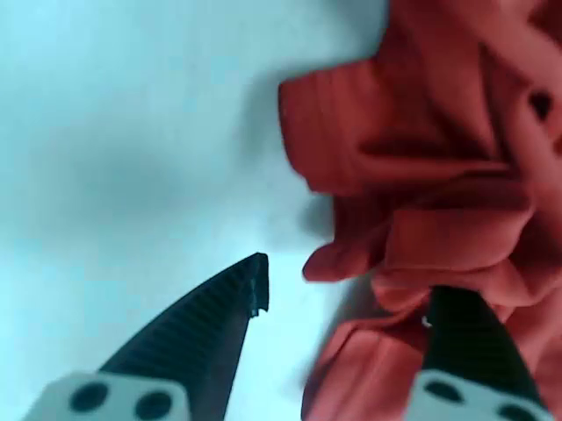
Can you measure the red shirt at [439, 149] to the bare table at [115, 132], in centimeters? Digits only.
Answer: 11.6
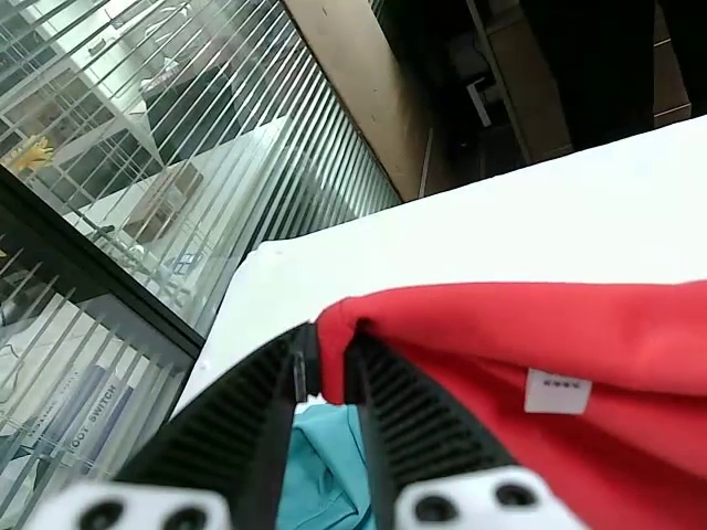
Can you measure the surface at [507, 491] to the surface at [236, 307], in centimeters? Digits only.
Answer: 65.5
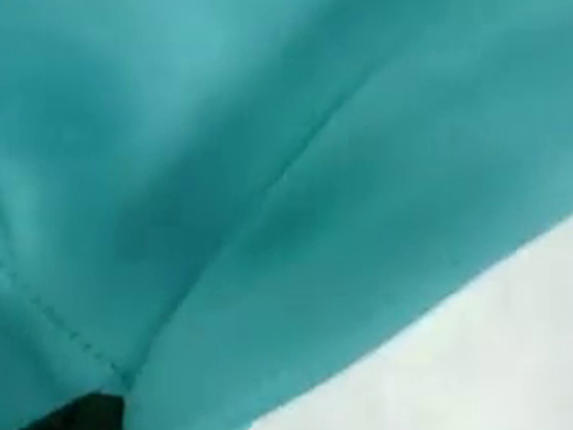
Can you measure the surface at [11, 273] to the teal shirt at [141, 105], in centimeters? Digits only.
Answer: 3.2
